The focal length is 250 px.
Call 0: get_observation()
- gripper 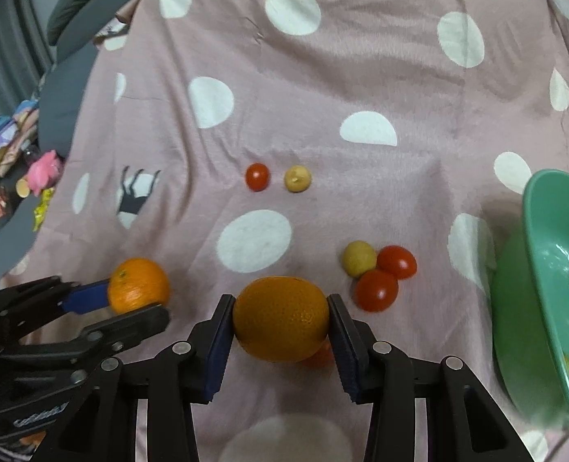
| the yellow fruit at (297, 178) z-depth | 9 inches |
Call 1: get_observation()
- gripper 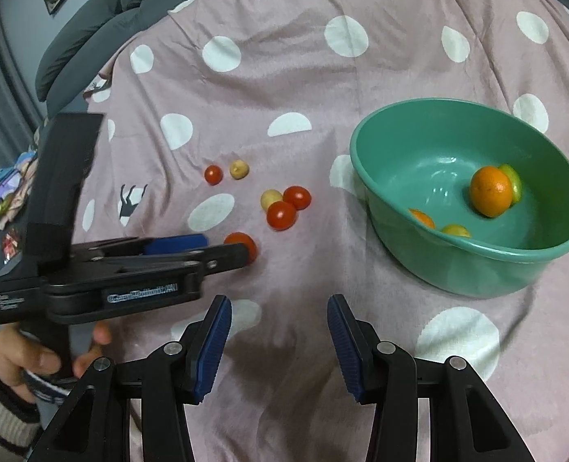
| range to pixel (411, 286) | 6 inches |
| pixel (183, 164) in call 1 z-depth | 15 inches |
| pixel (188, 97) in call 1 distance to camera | 15 inches |
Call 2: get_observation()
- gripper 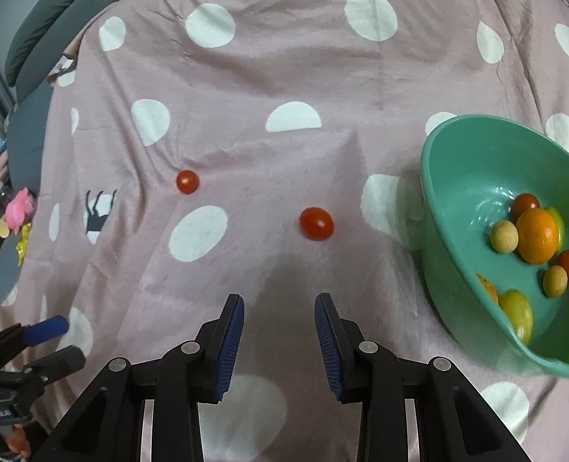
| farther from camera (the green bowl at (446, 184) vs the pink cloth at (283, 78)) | The pink cloth |
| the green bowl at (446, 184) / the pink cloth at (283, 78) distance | 9 inches |
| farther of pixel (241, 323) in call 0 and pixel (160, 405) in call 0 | Pixel (241, 323) in call 0 |
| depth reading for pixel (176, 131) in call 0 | 11 inches |
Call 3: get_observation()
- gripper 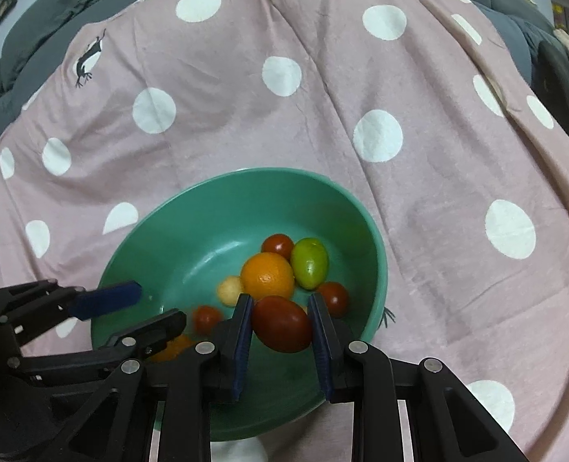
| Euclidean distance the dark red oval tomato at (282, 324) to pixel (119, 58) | 16 inches |
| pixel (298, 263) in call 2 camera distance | 8 inches |
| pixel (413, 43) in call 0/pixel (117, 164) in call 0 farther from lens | Pixel (117, 164) in call 0 |
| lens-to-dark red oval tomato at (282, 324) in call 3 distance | 4 inches |
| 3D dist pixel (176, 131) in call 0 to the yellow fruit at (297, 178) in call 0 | 6 inches |
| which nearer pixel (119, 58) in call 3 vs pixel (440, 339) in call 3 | Pixel (440, 339) in call 3 |
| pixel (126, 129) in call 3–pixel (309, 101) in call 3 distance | 11 inches |
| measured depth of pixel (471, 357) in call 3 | 6 inches |
